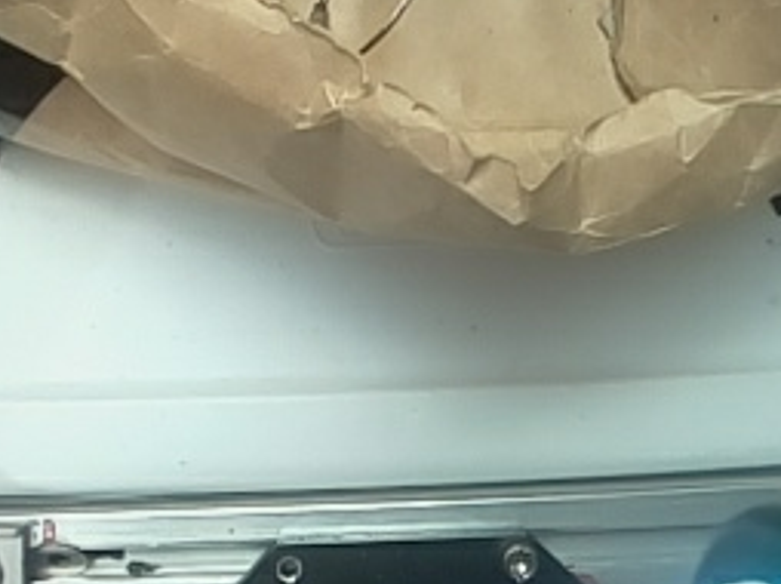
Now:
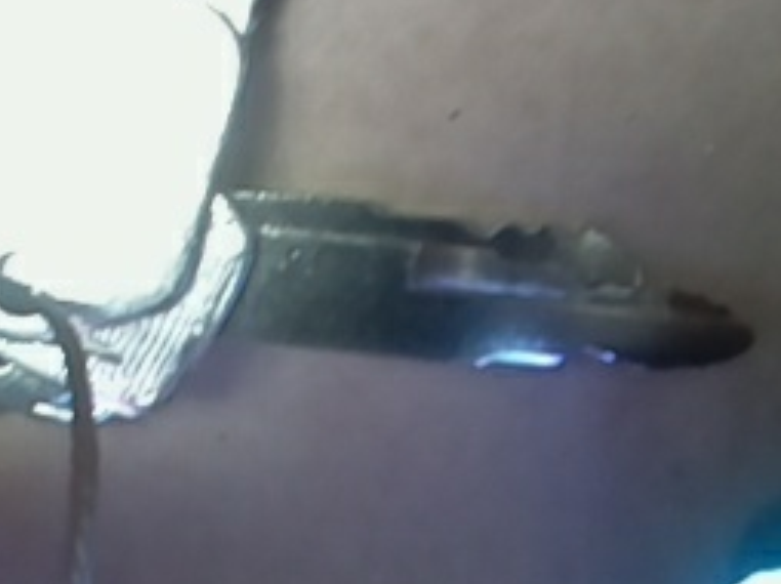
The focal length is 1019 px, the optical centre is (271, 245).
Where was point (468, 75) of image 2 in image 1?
out of view
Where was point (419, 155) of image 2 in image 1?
out of view
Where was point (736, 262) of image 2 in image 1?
out of view
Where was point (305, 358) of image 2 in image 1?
out of view
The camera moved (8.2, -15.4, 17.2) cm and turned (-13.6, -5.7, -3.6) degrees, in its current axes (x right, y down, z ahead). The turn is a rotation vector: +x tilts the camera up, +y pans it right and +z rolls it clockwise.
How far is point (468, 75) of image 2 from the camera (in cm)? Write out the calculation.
Match in image 1: out of view, so can't triangulate
Estimated depth: about 7.8 cm
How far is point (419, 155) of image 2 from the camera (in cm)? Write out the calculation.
Match in image 1: out of view, so can't triangulate
Estimated depth: about 8.0 cm
